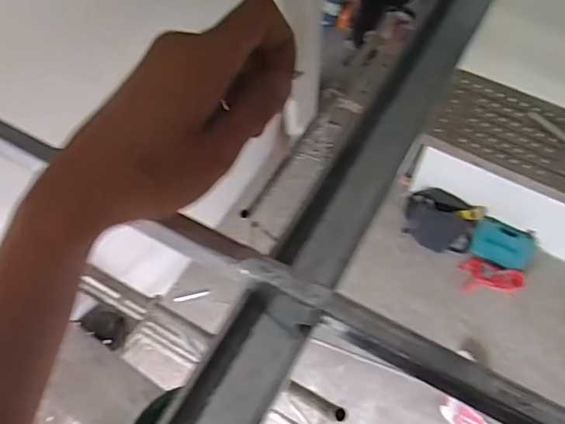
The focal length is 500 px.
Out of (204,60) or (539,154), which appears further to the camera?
(539,154)

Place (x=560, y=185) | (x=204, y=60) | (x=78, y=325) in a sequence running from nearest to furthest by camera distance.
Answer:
1. (x=204, y=60)
2. (x=78, y=325)
3. (x=560, y=185)

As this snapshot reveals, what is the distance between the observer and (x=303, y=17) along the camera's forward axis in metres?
2.732

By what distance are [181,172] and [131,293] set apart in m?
1.474

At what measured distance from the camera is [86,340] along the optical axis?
4.898 feet

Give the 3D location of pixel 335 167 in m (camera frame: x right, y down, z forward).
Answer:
(0.039, -0.032, 0.360)

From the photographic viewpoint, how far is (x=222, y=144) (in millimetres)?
239

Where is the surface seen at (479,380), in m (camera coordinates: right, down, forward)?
(0.095, 0.081, 0.238)

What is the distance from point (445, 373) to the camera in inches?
9.67

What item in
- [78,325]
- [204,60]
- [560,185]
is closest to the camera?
[204,60]

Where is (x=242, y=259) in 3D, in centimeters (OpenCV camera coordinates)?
(-2.2, 2.6, 27.4)

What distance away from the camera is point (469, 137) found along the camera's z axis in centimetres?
189.5

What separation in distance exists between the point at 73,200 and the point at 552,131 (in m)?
2.083

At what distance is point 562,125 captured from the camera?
191.7 cm

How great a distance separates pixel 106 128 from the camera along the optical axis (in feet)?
0.760

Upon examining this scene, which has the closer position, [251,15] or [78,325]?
[251,15]

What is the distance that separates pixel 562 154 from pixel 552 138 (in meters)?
0.073

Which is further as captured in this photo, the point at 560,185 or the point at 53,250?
the point at 560,185

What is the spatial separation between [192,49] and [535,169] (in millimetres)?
1808

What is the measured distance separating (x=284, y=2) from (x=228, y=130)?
2618mm

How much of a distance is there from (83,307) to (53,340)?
1328 millimetres

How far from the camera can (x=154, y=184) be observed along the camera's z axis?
224 millimetres

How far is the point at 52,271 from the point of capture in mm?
235
